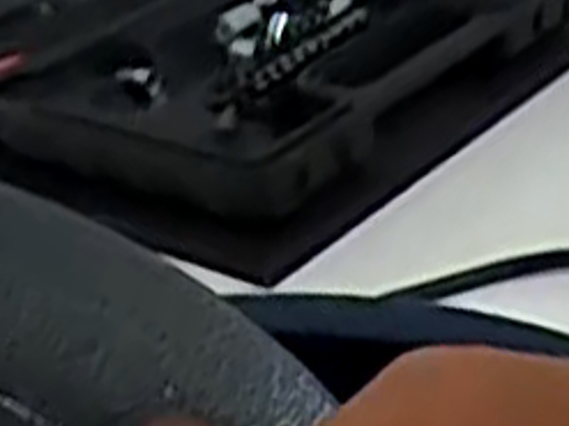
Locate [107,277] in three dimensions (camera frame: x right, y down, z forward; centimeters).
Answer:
(-3.3, 1.2, 28.4)

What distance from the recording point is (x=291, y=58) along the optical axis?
0.580 m

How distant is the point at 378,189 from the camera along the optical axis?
542mm

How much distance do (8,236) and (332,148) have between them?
0.807ft

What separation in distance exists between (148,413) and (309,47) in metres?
0.344

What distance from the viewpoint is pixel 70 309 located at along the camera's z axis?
0.899 feet

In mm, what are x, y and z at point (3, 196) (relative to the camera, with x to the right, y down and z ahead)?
(-54, -3, 293)

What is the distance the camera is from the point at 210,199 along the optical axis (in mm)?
528

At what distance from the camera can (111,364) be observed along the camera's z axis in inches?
10.51

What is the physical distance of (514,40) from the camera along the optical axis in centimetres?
58.6

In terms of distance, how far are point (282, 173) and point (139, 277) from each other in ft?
0.731

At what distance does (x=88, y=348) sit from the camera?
0.268 m

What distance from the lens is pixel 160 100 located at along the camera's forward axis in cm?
60.8

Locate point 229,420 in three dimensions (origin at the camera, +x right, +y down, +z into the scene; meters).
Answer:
(-0.010, 0.037, 0.267)

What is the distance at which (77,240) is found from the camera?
0.291m
